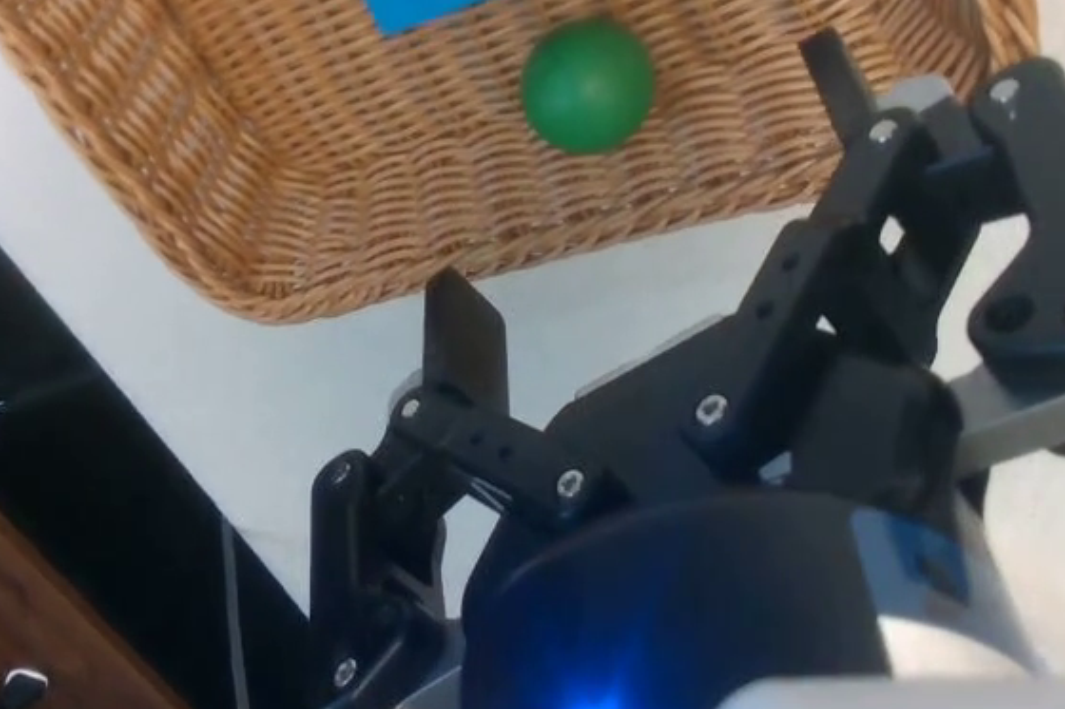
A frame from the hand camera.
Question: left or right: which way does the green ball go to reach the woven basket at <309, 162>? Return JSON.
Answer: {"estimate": "left"}

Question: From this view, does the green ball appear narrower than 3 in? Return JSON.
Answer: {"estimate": true}

